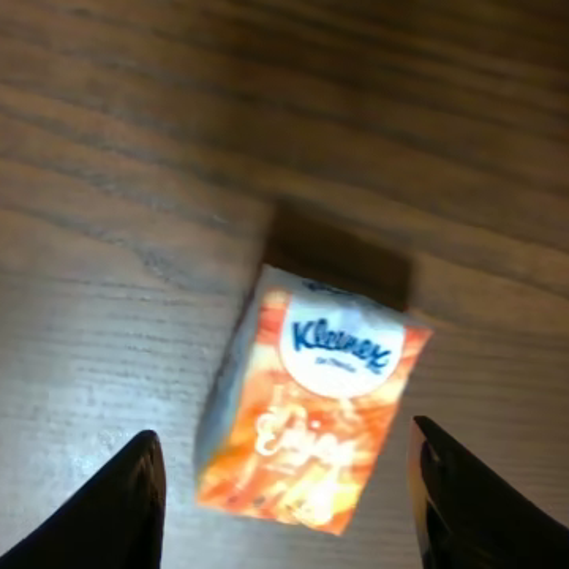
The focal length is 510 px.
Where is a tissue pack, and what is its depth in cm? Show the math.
Position in the image: (313, 402)
Edges: (255, 517), (350, 293)
Apparent size = √((350 − 255)² + (517 − 293)²) = 243 px
Actual size ≈ 7.4 cm
Depth = focal length × actual size ÷ apparent size = 510 × 7.4 ÷ 243 = 15.5 cm
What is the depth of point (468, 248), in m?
0.176
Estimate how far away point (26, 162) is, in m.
0.154
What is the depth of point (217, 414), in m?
0.158
